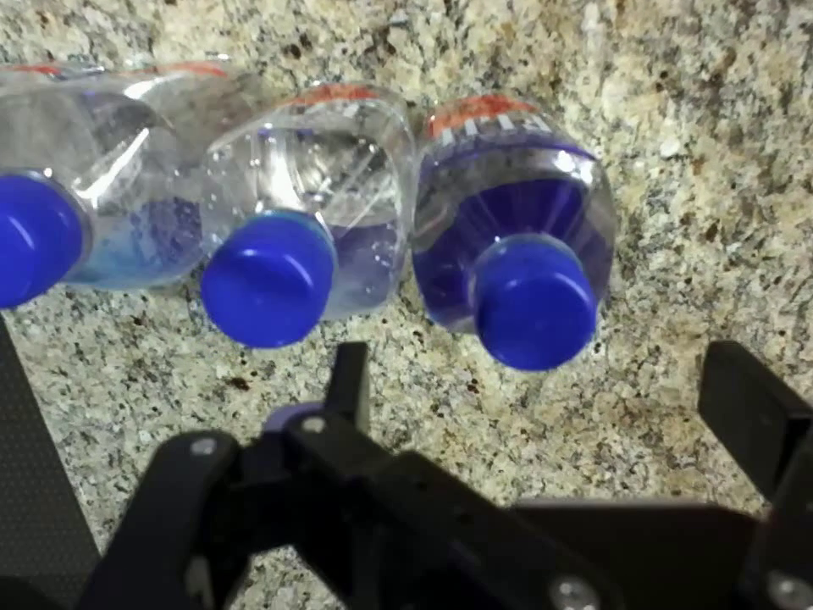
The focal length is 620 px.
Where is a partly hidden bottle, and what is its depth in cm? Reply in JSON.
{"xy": [79, 214], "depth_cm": 15.9}
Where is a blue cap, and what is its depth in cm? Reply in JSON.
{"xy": [0, 235], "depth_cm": 14.2}
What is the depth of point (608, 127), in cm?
30.6
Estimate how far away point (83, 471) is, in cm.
40.8
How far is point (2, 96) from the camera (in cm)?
19.8
